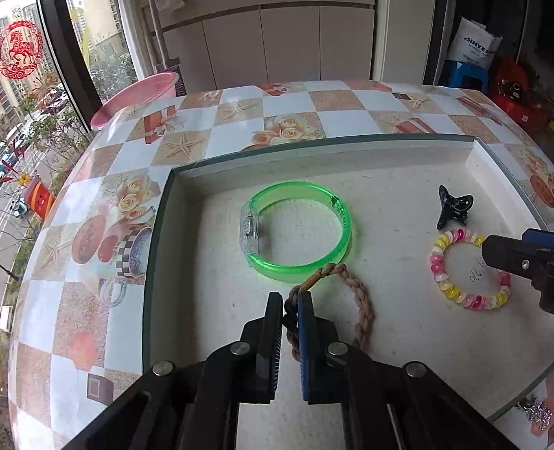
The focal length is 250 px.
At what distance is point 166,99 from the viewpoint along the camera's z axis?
0.354m

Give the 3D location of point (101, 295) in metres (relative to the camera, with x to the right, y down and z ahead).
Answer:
(-0.137, 0.053, 0.154)

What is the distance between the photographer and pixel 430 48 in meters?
0.882

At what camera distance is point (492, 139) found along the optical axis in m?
0.231

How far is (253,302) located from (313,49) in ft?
4.422

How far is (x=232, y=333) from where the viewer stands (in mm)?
136

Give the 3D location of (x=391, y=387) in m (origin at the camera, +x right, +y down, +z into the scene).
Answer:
(0.034, 0.048, 0.058)

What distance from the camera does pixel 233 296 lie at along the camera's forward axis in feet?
0.495

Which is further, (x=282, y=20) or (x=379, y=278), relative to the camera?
(x=282, y=20)

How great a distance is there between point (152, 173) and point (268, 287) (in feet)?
0.578

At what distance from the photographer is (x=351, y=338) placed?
125 millimetres

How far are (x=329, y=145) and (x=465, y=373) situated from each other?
188 millimetres

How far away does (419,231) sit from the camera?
16.2cm

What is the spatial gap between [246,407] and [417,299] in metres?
0.119

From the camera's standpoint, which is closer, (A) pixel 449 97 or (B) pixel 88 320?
(B) pixel 88 320

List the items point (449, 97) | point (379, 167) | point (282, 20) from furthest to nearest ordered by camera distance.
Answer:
1. point (282, 20)
2. point (449, 97)
3. point (379, 167)

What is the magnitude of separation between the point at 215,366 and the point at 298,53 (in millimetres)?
1397

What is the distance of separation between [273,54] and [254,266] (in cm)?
131.3

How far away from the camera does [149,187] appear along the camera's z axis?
22.2 cm

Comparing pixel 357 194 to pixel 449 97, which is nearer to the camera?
pixel 357 194

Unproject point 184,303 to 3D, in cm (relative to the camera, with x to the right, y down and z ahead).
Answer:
(-6.0, 4.9, 14.8)

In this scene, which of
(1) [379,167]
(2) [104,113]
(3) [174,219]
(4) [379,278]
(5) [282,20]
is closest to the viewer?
(4) [379,278]

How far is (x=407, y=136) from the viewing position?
18.5cm
